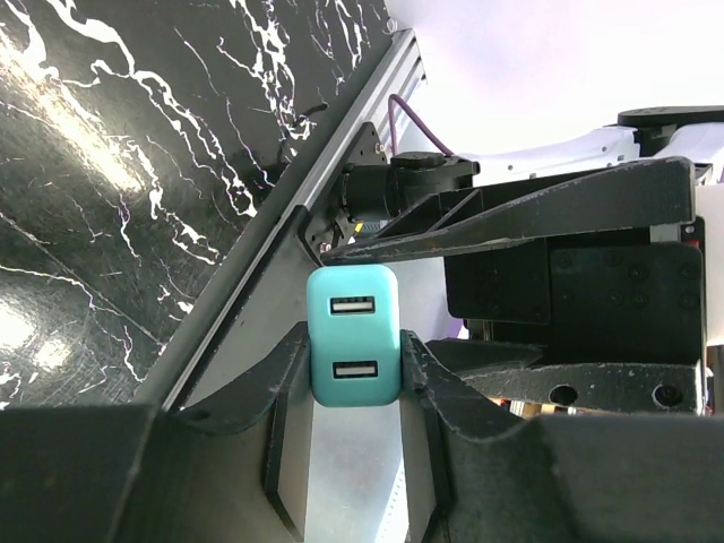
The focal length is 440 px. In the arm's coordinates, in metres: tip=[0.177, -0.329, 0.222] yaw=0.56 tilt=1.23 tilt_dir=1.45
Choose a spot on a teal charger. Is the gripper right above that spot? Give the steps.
Teal charger: pixel (353, 300)
Spot straight below the gripper: (42, 297)
Gap right in the image ≈ -0.023 m (measured parallel to the ground, though from here the point appears right of the landing spot)
Gap up in the image ≈ 0.013 m
Image right, in the arm's axes = (cos(yaw), sin(yaw)) = (cos(0.56), sin(0.56)) = (0.847, 0.531)
Image up, in the arm's axes = (-sin(yaw), cos(yaw)) = (-0.531, 0.847)
Move = gap right × image right + gap up × image up = -0.023 × (0.847, 0.531) + 0.013 × (-0.531, 0.847) = (-0.026, -0.001) m
New position = tip + move = (0.177, -0.329) + (-0.026, -0.001) = (0.151, -0.330) m
Length of the move = √((-0.026)² + (-0.001)²) = 0.026 m
Lined up (within 0.02 m)? 0.026 ≥ 0.02, so no
